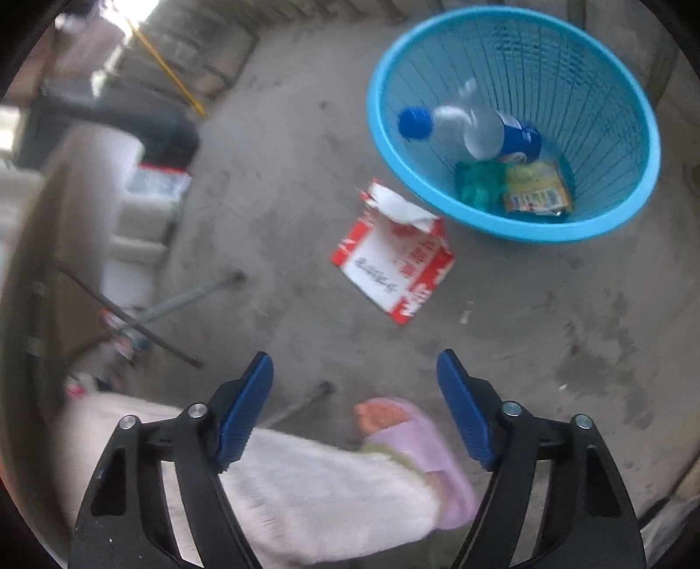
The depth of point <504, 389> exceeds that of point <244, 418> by 0.260 meters.
